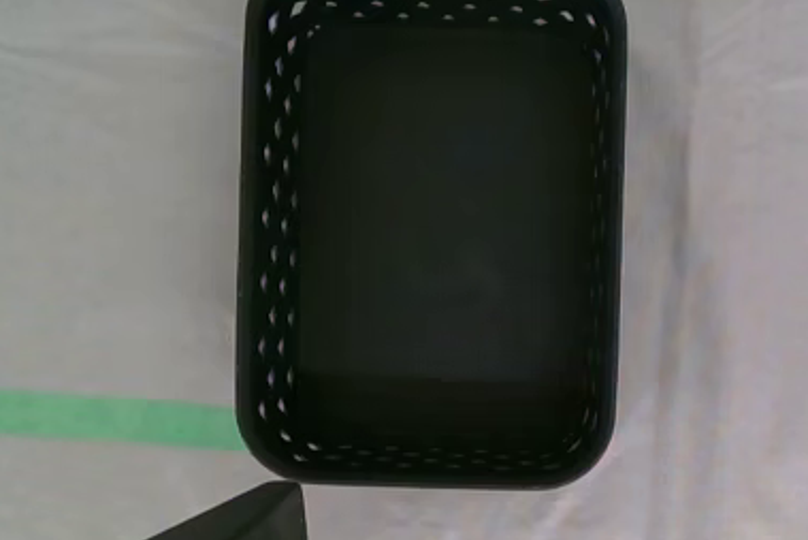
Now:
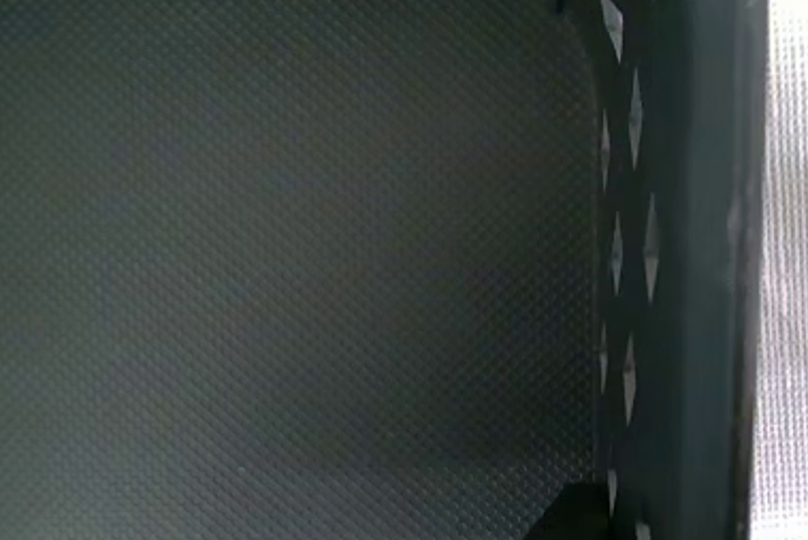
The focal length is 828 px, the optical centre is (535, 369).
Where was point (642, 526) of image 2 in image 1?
on the gripper
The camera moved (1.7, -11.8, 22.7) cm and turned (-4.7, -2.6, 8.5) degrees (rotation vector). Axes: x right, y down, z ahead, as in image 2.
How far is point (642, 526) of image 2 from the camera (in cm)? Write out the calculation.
Same point in image 1: it moves with the camera, so can't triangulate
Depth ~ 7.5 cm
